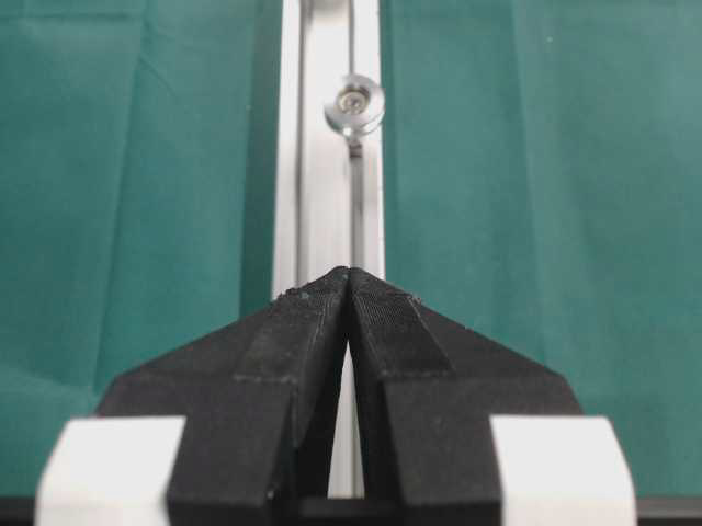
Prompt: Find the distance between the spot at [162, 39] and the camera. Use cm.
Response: 47.0

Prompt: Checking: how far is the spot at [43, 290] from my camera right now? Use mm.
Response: 403

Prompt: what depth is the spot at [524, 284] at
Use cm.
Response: 39.7

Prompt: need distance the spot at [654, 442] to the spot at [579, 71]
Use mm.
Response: 235

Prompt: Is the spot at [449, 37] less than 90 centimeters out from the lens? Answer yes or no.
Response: yes

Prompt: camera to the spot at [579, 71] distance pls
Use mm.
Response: 452

